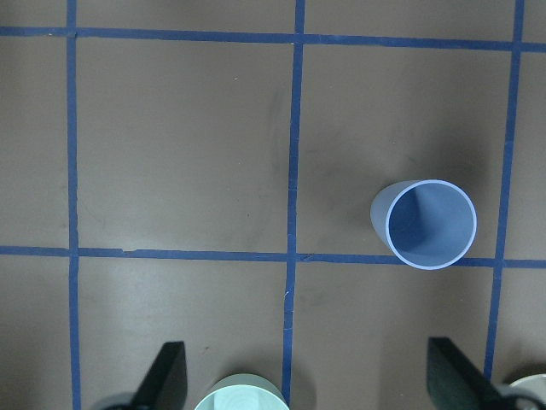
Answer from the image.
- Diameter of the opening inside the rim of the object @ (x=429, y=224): 7.2 cm
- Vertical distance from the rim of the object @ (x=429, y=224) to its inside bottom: 10.5 cm
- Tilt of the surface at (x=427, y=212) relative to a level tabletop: 82°
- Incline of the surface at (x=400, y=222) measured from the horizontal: 5°
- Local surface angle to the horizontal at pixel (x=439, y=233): 86°
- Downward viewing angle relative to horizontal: 83°
